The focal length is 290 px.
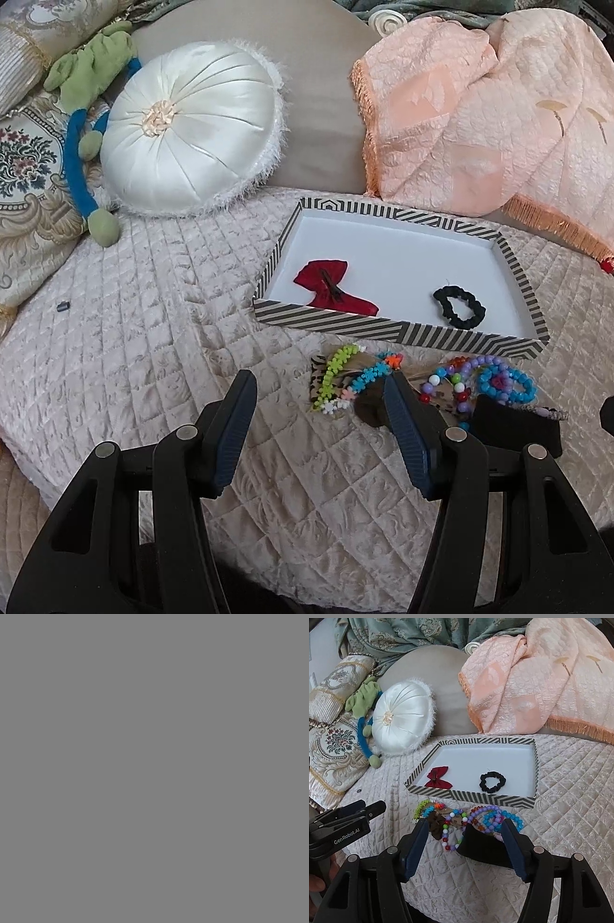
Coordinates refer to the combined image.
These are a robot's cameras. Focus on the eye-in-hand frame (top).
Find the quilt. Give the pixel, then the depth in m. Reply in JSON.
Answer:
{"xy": [144, 331], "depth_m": 0.294}

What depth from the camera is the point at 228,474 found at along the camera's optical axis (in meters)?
0.07

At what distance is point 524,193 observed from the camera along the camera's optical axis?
0.42 metres

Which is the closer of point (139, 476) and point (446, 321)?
point (139, 476)

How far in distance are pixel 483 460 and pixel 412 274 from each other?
1.057ft

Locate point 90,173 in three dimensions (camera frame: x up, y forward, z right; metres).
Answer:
(0.275, 0.429, -0.450)

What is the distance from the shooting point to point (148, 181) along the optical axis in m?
0.42

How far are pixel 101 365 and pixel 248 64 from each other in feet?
1.71

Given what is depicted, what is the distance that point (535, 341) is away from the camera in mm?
240

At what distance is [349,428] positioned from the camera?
0.729 ft

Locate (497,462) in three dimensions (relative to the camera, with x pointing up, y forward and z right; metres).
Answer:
(-0.046, 0.063, 0.056)

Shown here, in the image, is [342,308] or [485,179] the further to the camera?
[485,179]

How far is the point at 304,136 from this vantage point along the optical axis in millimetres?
516

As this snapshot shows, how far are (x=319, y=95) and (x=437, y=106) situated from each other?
223mm

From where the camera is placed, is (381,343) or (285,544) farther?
(381,343)

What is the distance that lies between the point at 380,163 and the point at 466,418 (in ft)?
1.49

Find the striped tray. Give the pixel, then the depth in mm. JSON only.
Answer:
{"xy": [399, 331], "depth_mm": 269}

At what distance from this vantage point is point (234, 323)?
0.31 metres

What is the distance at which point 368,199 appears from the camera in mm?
539
